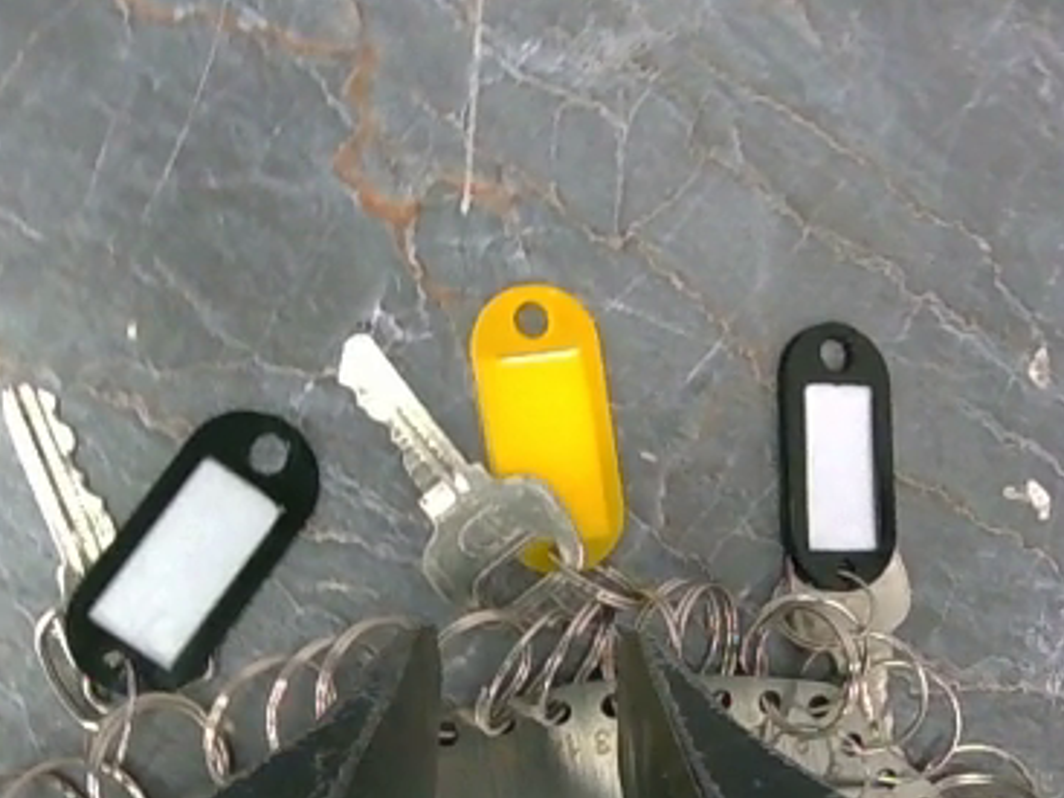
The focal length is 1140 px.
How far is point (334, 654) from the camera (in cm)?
18.0
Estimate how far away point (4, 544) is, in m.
0.168
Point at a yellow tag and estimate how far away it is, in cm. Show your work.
Pixel: (537, 367)
Edges: (485, 435), (611, 416)
Size in pixels = √((611 − 485)² + (435 − 416)²) = 127 px
Actual size ≈ 2.1 cm
Depth = focal length × actual size / size in pixels = 1140 × 2.1 / 127 = 18.9 cm
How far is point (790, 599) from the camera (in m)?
0.200
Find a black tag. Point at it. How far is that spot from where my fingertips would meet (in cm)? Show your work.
Where the fingertips would meet: pixel (528, 657), depth ≈ 14.9 cm
Black tag: pixel (210, 532), depth ≈ 17.3 cm
Forward = object depth − fingertip depth = 17.3 − 14.9 = 2.4 cm
Right of the fingertips ≈ -4.9 cm
Down from the fingertips ≈ -1.6 cm
Total distance = √(forward² + right² + down²) = √(2.4² + (-4.9)² + (-1.6)²) = 5.7 cm
